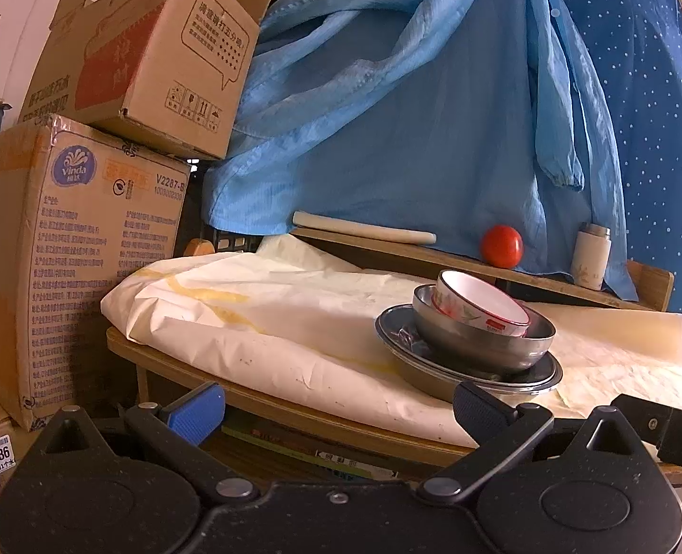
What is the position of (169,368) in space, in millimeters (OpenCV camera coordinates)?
(-118, 62, 217)

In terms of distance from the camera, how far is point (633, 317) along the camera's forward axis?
1.412 feet

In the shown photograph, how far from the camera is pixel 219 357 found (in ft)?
0.711

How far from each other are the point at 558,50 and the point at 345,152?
0.428m

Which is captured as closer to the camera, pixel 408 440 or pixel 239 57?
pixel 408 440

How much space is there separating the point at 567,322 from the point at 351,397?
0.454 m

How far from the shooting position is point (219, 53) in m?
0.316

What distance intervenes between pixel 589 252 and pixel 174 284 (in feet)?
1.962

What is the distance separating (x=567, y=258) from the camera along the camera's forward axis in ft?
1.768

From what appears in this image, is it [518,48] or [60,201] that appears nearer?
[60,201]

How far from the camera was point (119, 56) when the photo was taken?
0.227 metres

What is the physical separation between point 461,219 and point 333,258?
22.9 cm

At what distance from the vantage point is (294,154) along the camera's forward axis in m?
0.470

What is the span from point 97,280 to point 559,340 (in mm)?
554

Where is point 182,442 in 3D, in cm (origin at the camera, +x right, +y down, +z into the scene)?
(-3.9, 4.0, 7.3)

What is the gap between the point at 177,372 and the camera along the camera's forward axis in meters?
0.216

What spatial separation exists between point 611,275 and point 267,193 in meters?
0.611

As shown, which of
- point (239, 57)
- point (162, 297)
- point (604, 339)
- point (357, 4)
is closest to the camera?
point (162, 297)

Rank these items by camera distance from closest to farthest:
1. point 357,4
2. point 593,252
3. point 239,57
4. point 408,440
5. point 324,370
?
1. point 408,440
2. point 324,370
3. point 239,57
4. point 357,4
5. point 593,252

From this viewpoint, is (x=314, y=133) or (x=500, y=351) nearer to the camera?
(x=500, y=351)

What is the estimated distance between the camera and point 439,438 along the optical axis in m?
0.189

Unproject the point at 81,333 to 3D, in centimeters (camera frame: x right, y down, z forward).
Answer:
(-24.4, 4.9, 26.4)

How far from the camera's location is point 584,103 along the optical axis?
460 mm
